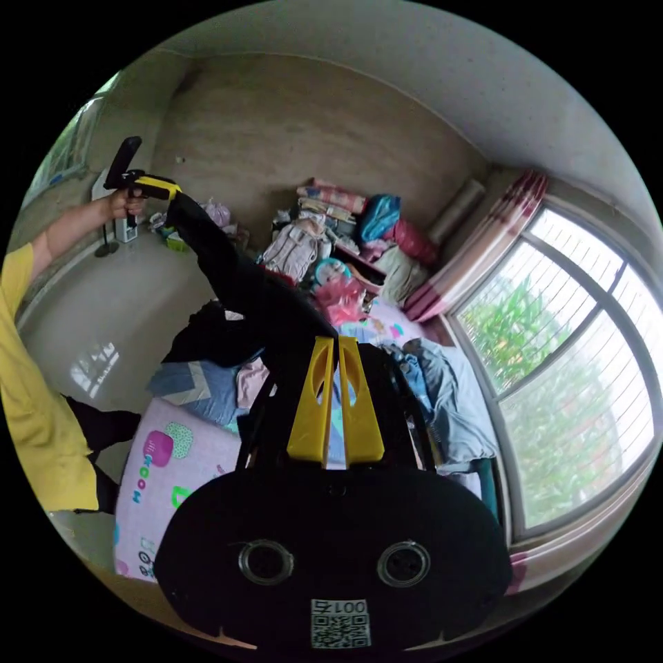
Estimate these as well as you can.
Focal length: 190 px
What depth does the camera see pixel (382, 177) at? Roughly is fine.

~5 ft.

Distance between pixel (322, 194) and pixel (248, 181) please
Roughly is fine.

~3 ft.

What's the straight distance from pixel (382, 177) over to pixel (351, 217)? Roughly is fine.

~2 ft.

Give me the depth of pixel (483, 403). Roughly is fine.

~3 ft.

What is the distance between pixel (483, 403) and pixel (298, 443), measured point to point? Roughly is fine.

~4 ft.

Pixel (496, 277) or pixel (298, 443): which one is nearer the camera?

Pixel (298, 443).

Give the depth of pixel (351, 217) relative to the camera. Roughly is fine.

~5 ft.

